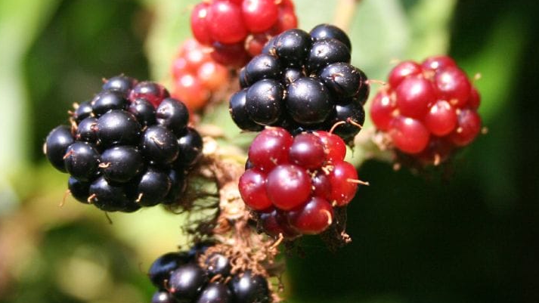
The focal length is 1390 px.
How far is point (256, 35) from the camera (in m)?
0.18
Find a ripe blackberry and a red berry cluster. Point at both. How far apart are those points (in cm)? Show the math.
Ripe blackberry: at (125, 147), depth ≈ 17.0 cm
Red berry cluster: at (297, 181), depth ≈ 16.0 cm
Gap in the image plane ≈ 2.1 cm
Depth gap = 17.0 - 16.0 = 1.0 cm
Straight-line distance = √(gap in the image plane² + depth gap²) = √(2.1² + 1.0²) = 2.3 cm
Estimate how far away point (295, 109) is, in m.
0.17
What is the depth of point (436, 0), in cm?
21.4
